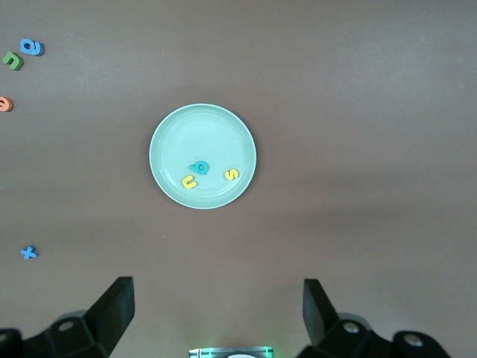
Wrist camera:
Question: Quick check: fingertips to the mint-green plate at (168, 130), along the approach axis, how far in cm? Answer in JSON.
Answer: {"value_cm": 39}

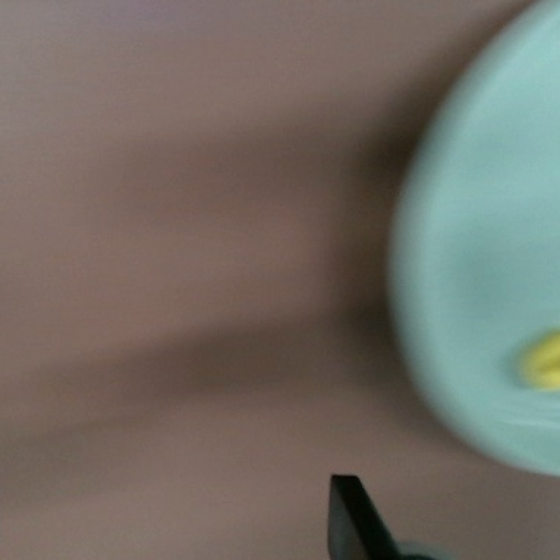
Question: Quick check: fingertips to the yellow letter at (557, 359), along the approach axis, how far in cm? Answer in JSON.
Answer: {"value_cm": 7}

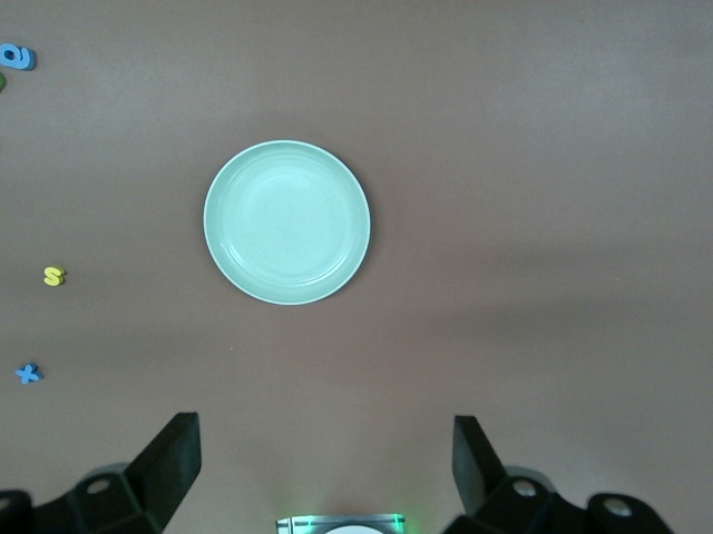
Question: Quick check: fingertips to the green plate at (285, 221), along the approach axis, how far in cm? Answer in JSON.
Answer: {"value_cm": 38}

